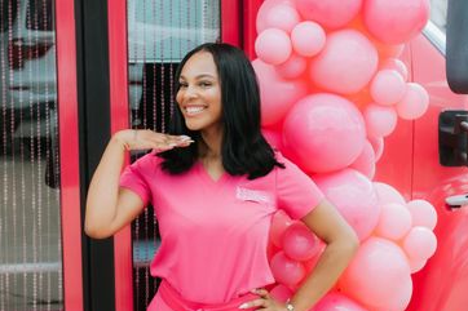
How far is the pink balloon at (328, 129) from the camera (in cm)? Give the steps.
Opposite edges: (280, 134), (366, 134)
True size ≈ 24.4 cm
Apparent size = 366 − 280 = 86 px
Focal length ≈ 1370 px
Distance from the camera = focal length × true size / apparent size = 1370 × 24.4 / 86 = 388.7 cm
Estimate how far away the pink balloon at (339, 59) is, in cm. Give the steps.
Opposite edges: (310, 64), (378, 64)
True size ≈ 19.4 cm
Apparent size = 378 − 310 = 68 px
Distance from the camera = focal length × true size / apparent size = 1370 × 19.4 / 68 = 390.9 cm
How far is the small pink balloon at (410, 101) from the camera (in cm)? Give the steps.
Opposite edges: (420, 84), (405, 121)
True size ≈ 11.6 cm
Apparent size = √((420 − 405)² + (121 − 84)²) = 40 px
Distance from the camera = focal length × true size / apparent size = 1370 × 11.6 / 40 = 397.3 cm
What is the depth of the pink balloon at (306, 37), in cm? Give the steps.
Opposite edges: (308, 21), (308, 59)
True size ≈ 10.8 cm
Apparent size = 59 − 21 = 38 px
Distance from the camera = focal length × true size / apparent size = 1370 × 10.8 / 38 = 389.4 cm
